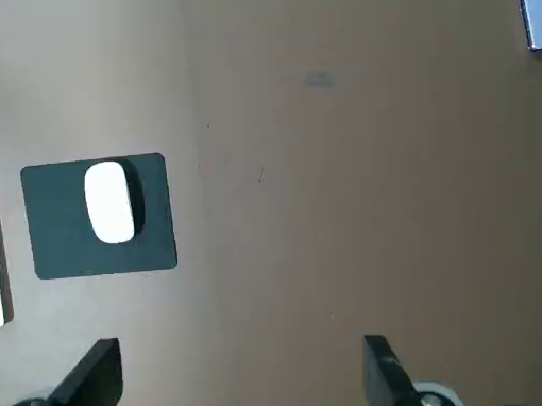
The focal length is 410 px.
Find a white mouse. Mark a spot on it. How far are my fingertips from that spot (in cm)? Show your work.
Where the fingertips would meet: at (245, 339), depth ≈ 15.6 cm
White mouse: at (107, 193), depth ≈ 56.4 cm
Ahead = object depth − fingertip depth = 56.4 − 15.6 = 40.8 cm
Right of the fingertips ≈ -21.2 cm
Down from the fingertips ≈ -5.6 cm
Straight-line distance = √(ahead² + right² + down²) = √(40.8² + (-21.2)² + (-5.6)²) = 46.3 cm
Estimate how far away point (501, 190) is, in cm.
55.5
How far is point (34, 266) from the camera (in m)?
0.592
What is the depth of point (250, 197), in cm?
57.0
